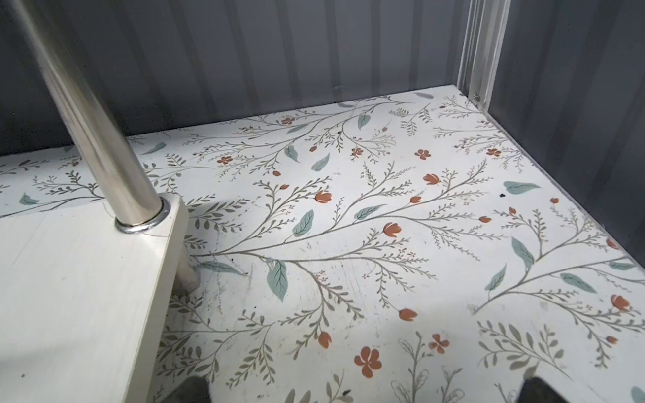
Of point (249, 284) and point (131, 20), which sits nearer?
point (249, 284)

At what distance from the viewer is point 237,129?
41.7cm

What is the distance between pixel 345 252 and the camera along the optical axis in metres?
0.26

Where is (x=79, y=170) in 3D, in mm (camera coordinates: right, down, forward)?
(-253, -30, 390)

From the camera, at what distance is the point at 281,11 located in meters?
0.40

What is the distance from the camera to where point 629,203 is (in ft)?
0.86

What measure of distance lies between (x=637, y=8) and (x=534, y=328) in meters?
0.25

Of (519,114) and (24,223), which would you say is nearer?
(24,223)

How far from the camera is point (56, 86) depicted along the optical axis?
167 mm

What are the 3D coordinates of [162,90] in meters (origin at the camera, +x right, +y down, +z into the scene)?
(-0.193, -0.128, 0.443)

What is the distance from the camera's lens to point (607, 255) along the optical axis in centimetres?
22.5

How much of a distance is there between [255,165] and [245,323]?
0.566 feet

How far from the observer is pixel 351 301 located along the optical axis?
0.761 ft

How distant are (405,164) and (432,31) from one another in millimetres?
211

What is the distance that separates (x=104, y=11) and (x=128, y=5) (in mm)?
25

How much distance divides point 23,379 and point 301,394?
0.12 meters

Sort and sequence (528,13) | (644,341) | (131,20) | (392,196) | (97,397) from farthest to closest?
(131,20)
(528,13)
(392,196)
(644,341)
(97,397)

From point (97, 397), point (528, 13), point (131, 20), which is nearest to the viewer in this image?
point (97, 397)

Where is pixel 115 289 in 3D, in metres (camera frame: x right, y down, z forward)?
(-0.103, 0.042, 0.183)

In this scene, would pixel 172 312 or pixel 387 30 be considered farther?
pixel 387 30

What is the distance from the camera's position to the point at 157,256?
196mm

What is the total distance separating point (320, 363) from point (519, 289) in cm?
14.4

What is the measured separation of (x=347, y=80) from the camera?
45.8cm
